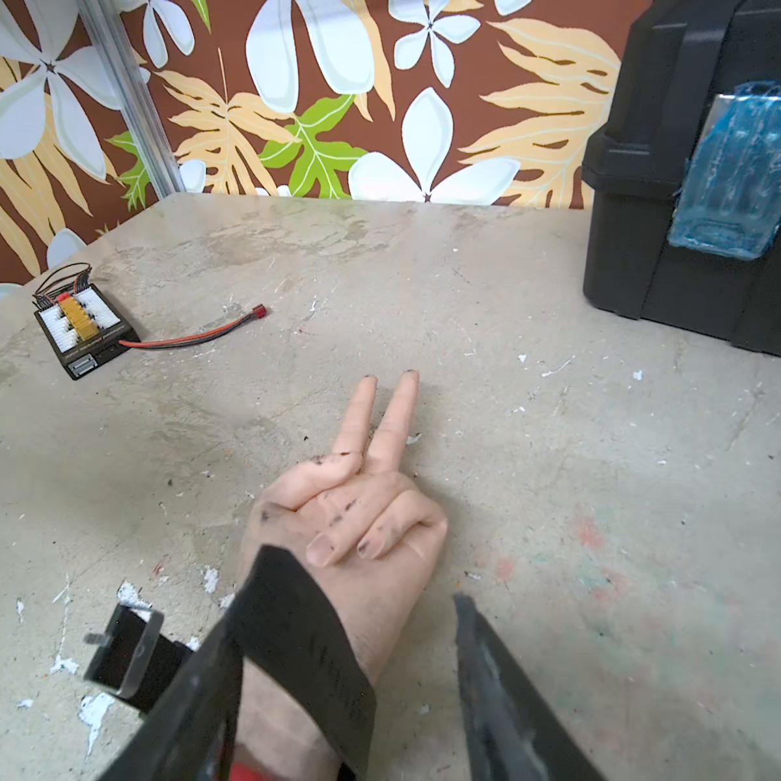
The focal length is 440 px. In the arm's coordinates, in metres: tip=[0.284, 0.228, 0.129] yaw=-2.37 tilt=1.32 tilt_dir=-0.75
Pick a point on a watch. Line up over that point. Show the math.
Watch: at (306, 635)
Spot straight below the gripper: (402, 770)
Gap right in the image ≈ -0.012 m
Gap up in the image ≈ 0.005 m
Image right, in the arm's axes = (cos(yaw), sin(yaw)) = (cos(-2.37), sin(-2.37)) = (-0.717, -0.697)
Image up, in the arm's axes = (-sin(yaw), cos(yaw)) = (0.697, -0.717)
Move = gap right × image right + gap up × image up = -0.012 × (-0.717, -0.697) + 0.005 × (0.697, -0.717) = (0.012, 0.005) m
New position = tip + move = (0.284, 0.228) + (0.012, 0.005) = (0.296, 0.233) m
Length of the move = √(0.012² + 0.005²) = 0.013 m
Already lined up (within 0.02 m)? 0.013 < 0.02, so yes
